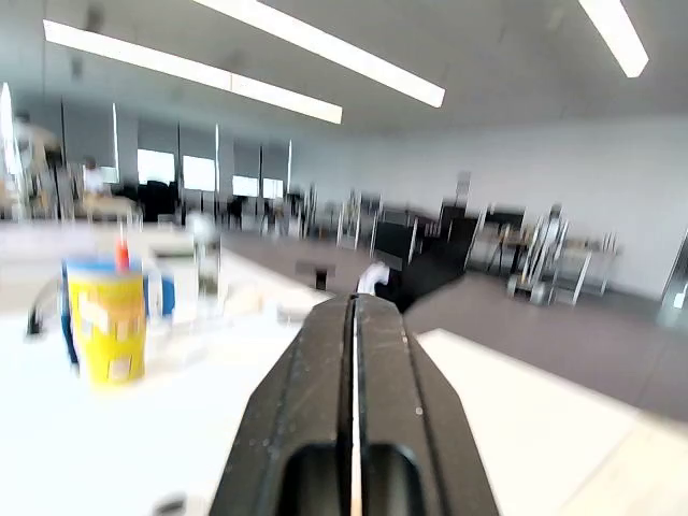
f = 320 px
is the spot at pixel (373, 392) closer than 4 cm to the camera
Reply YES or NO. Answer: NO.
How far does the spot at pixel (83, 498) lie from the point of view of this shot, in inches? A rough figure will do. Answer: Roughly 12 in.
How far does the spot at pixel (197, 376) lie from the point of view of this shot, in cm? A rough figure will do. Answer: Roughly 52 cm.
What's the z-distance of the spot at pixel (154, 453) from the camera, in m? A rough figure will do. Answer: Roughly 0.37 m.
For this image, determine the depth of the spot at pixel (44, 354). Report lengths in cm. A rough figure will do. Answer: Roughly 50 cm.
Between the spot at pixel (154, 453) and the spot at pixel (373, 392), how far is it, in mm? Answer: Roughly 427 mm.
